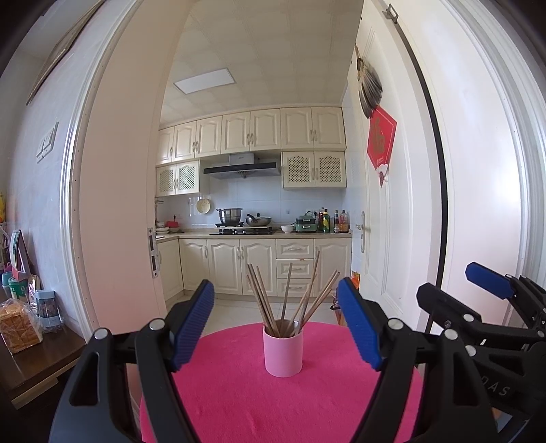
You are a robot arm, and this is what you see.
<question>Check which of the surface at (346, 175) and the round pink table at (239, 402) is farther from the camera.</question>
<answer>surface at (346, 175)</answer>
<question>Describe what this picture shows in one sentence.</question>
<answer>A gripper's black and blue fingers face a bright pink table with a light pink cup full of thin sticks, with a kitchen of cream cabinets visible through a doorway behind it.</answer>
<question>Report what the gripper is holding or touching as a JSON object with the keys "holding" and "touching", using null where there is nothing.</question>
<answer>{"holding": null, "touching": null}</answer>
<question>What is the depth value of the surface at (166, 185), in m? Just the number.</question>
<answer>2.72</answer>
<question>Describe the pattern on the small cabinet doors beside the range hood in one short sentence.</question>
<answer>They have a crisscross lattice pattern on their panels.</answer>
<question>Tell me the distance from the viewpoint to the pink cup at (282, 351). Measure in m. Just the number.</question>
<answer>0.35</answer>
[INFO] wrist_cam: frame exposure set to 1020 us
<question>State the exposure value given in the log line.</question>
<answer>1020 us</answer>
